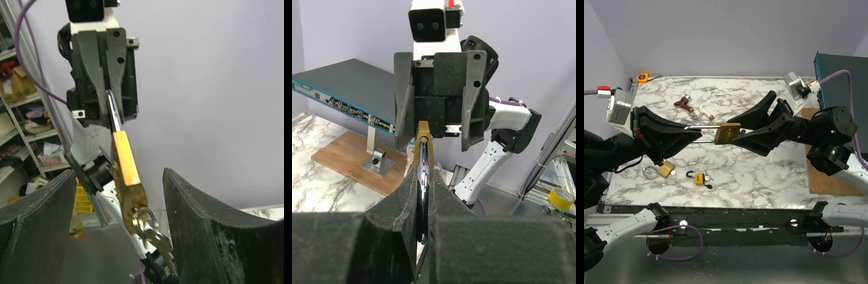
the padlock near (125, 160) left/right from fingers: 0.004 m to the right
the padlock near (125, 160) distance from lens: 0.148 m
